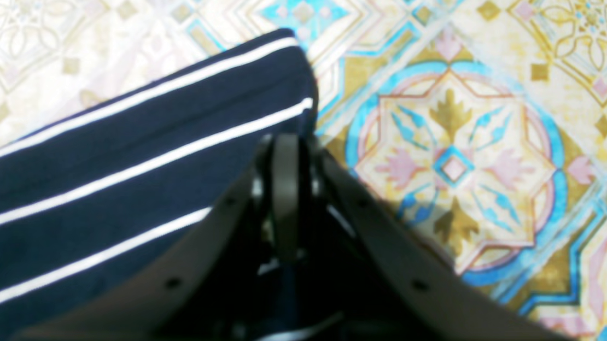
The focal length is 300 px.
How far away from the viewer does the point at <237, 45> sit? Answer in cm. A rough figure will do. Roughly 12 centimetres.
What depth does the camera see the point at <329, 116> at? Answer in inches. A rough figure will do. Roughly 5 inches.
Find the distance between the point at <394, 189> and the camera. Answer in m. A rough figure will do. Roughly 0.12 metres.
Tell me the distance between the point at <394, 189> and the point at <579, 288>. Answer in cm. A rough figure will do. Roughly 8 centimetres.
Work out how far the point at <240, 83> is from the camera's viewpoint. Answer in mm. Roughly 118 millimetres.
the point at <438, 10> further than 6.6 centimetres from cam Yes.
